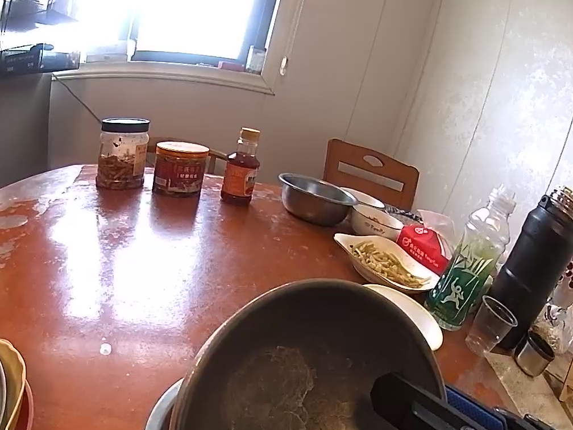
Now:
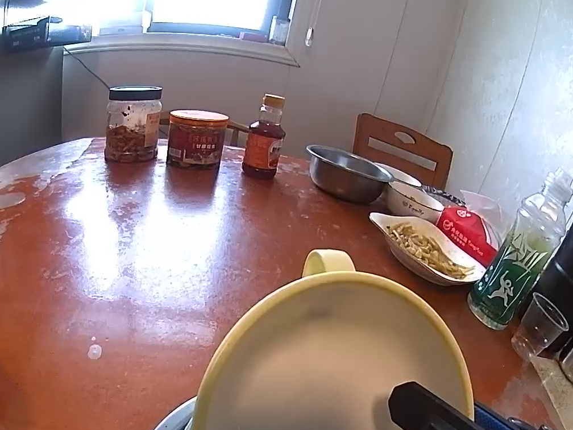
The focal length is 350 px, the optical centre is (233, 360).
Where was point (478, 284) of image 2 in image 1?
[433, 291]
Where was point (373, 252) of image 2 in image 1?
[337, 268]
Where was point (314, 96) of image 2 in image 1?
[287, 124]
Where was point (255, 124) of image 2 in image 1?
[233, 156]
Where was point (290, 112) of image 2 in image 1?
[264, 139]
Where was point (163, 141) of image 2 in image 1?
[149, 170]
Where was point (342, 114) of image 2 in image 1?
[314, 139]
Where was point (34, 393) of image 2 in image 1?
[57, 381]
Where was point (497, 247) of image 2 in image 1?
[450, 258]
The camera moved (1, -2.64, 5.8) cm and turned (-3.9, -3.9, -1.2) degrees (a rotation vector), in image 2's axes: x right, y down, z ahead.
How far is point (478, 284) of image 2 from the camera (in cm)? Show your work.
In image 1: (433, 291)
Lens distortion: too large to triangulate
Estimated depth ≈ 36.5 cm
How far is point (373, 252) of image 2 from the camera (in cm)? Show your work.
In image 1: (337, 268)
Lens distortion: too large to triangulate
Estimated depth ≈ 42.7 cm
